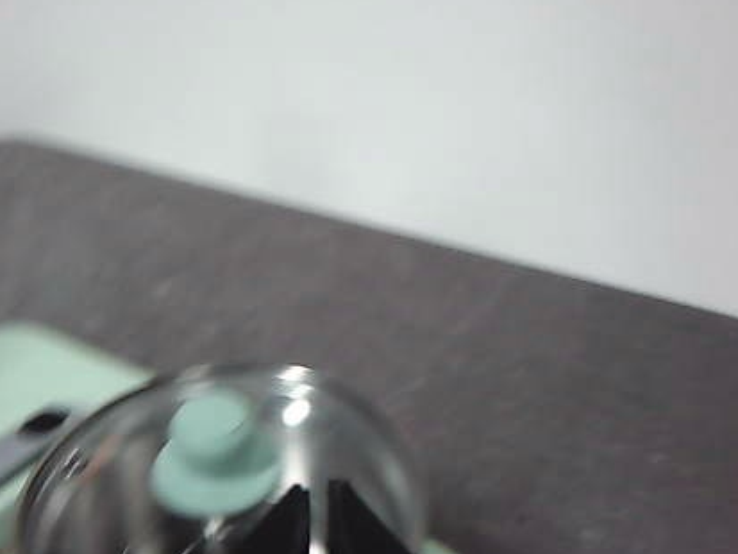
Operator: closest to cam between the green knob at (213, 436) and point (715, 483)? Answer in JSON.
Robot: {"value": "green knob at (213, 436)"}
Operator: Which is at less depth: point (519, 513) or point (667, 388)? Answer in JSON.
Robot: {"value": "point (519, 513)"}
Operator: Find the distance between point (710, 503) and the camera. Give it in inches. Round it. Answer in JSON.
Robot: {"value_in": 20}
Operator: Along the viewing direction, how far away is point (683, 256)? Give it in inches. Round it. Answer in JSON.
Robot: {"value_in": 27}
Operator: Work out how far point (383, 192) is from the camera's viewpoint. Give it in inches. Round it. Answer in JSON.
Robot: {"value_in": 31}
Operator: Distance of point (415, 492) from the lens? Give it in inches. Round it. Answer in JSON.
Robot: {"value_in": 12}
